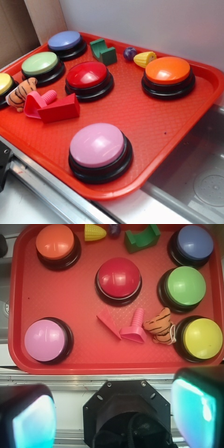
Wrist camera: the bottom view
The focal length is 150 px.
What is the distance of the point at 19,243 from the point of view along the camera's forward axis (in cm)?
28.4

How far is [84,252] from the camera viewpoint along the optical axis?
0.295 meters

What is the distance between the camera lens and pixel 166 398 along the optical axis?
276mm

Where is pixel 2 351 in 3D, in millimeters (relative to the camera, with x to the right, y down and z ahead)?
(-210, 30, 283)

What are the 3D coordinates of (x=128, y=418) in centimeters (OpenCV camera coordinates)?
(2.1, 10.5, 19.2)

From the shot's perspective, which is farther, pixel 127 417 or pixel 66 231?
pixel 66 231

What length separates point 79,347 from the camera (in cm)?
28.6

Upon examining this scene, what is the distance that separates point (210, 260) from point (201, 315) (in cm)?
11.8

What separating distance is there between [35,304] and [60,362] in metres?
0.121

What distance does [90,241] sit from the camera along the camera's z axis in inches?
11.67

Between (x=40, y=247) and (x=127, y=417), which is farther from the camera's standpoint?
(x=40, y=247)

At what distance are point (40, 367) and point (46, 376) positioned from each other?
2.0cm

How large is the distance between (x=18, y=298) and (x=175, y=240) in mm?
315

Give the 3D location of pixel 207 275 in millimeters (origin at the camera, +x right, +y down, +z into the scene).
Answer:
(194, -124, 300)

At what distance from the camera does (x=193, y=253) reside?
10.65 inches

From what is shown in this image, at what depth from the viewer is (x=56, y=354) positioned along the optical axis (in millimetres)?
252

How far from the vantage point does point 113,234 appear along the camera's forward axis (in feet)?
0.957

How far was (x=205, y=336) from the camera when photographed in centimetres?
25.7

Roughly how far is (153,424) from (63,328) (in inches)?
7.85

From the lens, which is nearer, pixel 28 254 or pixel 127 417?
pixel 127 417

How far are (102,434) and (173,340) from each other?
0.182 meters
